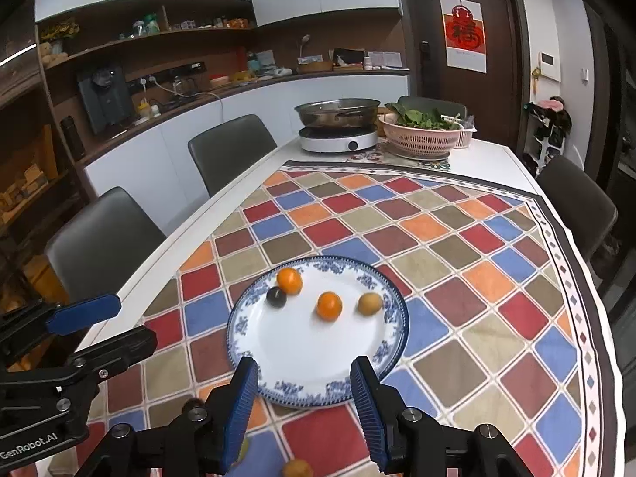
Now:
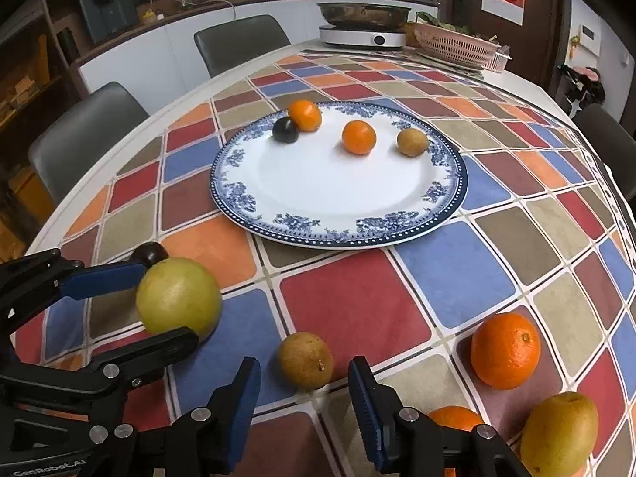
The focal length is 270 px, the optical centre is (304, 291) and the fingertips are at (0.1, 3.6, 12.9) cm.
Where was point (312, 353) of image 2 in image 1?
[302, 471]
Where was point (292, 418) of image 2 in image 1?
out of view
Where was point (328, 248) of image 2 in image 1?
[308, 408]
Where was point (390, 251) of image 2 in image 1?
[349, 404]
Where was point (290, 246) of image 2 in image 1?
[285, 407]
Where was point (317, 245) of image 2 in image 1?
[301, 406]
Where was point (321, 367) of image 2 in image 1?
out of view
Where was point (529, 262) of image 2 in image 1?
[453, 389]
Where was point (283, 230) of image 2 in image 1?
[280, 395]
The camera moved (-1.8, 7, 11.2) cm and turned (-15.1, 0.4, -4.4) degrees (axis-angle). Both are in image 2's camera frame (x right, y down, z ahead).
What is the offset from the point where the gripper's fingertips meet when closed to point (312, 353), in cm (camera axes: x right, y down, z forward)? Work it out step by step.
Match in image 1: (302, 471)
Lens distortion: too large to triangulate
Depth by eye ≈ 11.6 cm
Right of the camera = (x - centre x) · depth / focal length = (312 - 304) · 11.6 / 270 = 0.3 cm
Down from the camera = (y - centre y) · depth / focal length = (353 - 291) · 11.6 / 270 = 2.7 cm
Offset = (right, down, depth) - fingertips = (0.3, 2.7, 11.6) - (0.1, 3.6, 12.9) = (0.2, -0.9, -1.3) cm
Would the fingertips close on that exact spot? maybe
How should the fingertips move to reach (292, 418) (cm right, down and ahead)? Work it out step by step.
Match in image 1: out of view, so can't triangulate
Depth by eye ≈ 12.4 cm
Right of the camera ≈ -0.6 cm
Down from the camera ≈ 6.3 cm
Offset = (right, down, depth) - fingertips = (-0.6, 6.3, 12.4) - (0.1, 3.6, 12.9) = (-0.7, 2.7, -0.5) cm
Would the fingertips close on that exact spot? no
